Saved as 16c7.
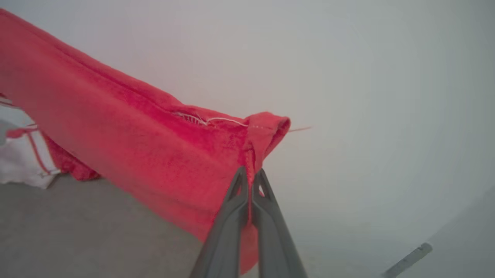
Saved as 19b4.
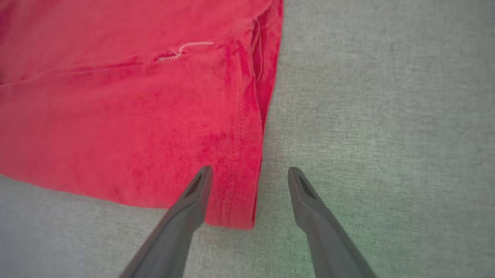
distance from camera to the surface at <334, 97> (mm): 120
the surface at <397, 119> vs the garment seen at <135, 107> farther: garment seen at <135, 107>
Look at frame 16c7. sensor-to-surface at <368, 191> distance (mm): 300
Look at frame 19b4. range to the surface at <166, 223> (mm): 69
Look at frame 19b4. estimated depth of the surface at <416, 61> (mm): 117
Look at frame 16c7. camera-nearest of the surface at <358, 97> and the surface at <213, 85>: surface at <358, 97>
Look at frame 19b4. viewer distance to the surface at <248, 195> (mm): 116
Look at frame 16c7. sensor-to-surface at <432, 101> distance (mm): 220
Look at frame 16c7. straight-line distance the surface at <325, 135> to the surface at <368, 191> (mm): 124
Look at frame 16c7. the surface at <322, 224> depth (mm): 362
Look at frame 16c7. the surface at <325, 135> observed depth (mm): 272
